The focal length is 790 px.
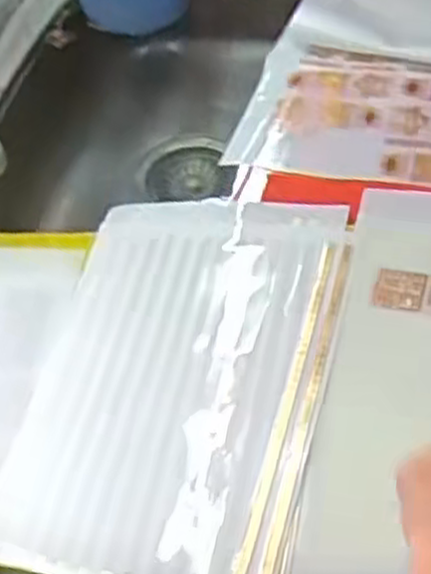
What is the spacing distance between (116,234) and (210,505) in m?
0.219

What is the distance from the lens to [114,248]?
1.822 feet

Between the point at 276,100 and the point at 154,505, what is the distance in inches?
14.89

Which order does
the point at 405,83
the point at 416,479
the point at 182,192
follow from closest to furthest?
the point at 416,479 < the point at 405,83 < the point at 182,192

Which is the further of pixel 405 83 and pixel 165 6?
pixel 165 6

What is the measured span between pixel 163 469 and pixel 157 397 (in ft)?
0.173

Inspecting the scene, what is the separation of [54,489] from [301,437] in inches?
5.50

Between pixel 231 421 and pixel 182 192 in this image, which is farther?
pixel 182 192

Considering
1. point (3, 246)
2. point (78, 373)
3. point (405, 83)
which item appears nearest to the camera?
point (78, 373)

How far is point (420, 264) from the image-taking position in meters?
0.500

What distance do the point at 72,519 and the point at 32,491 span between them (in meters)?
0.030

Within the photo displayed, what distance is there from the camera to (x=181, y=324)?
0.514 meters

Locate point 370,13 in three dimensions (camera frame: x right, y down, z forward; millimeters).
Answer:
(141, -244, 722)

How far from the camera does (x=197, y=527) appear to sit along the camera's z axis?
40.8 centimetres

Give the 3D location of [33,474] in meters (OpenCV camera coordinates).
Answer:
(-0.101, 0.106, 0.452)

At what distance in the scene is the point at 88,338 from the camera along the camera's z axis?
0.518 m

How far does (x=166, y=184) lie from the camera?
2.594 feet

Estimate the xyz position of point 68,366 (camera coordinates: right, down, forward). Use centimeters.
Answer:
(-9.0, 5.1, 50.3)

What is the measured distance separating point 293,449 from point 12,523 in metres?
0.155

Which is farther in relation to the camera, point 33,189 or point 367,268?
point 33,189

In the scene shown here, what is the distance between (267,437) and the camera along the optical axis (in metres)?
0.434

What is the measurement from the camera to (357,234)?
52.1cm

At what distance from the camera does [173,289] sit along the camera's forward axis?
0.530m
